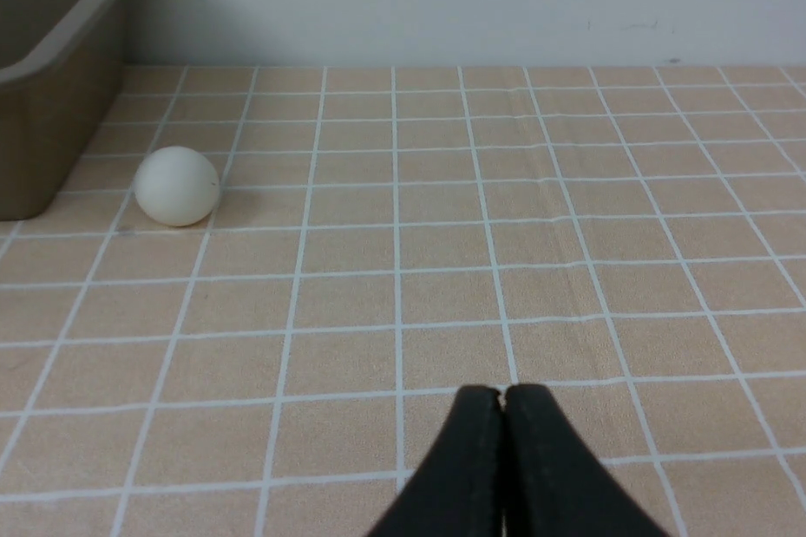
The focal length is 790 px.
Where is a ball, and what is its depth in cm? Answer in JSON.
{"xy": [176, 186], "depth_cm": 39.1}
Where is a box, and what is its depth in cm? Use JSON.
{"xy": [8, 87], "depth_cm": 34.4}
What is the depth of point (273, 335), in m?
0.349
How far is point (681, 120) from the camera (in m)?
0.508
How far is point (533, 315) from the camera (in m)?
0.361
